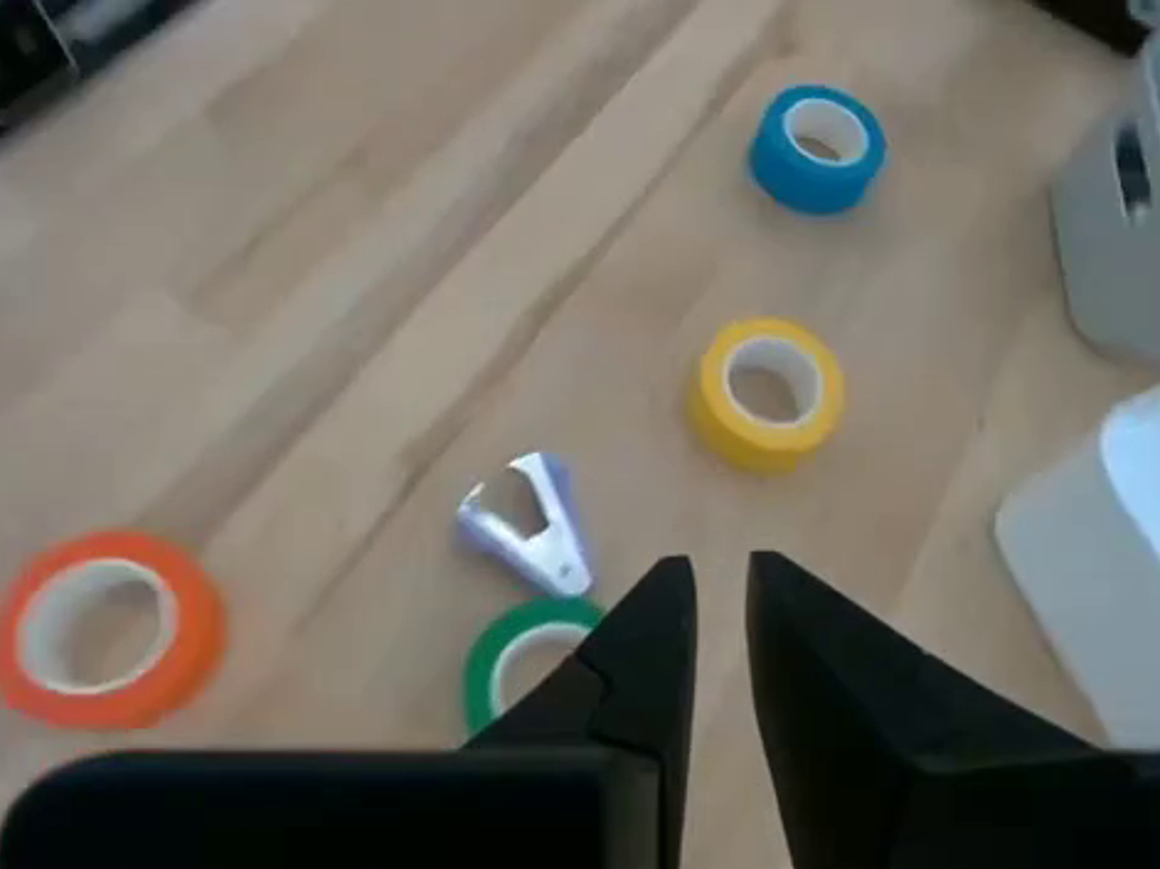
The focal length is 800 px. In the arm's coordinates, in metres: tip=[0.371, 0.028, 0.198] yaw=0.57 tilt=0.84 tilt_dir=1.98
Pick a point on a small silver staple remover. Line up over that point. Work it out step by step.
Small silver staple remover: at (550, 552)
Spot straight below the gripper: (571, 743)
Gap right in the image ≈ -0.012 m
Gap up in the image ≈ 0.065 m
Image right, in the arm's axes = (cos(yaw), sin(yaw)) = (cos(0.57), sin(0.57)) = (0.842, 0.540)
Image up, in the arm's axes = (-sin(yaw), cos(yaw)) = (-0.540, 0.842)
Move = gap right · image right + gap up · image up = -0.012 · (0.842, 0.540) + 0.065 · (-0.540, 0.842) = (-0.045, 0.048) m
Target = tip + move = (0.371, 0.028) + (-0.045, 0.048) = (0.326, 0.076) m
Length of the move = √((-0.045)² + 0.048²) = 0.066 m
Lined up already (within 0.02 m)? 0.066 ≥ 0.02, so no
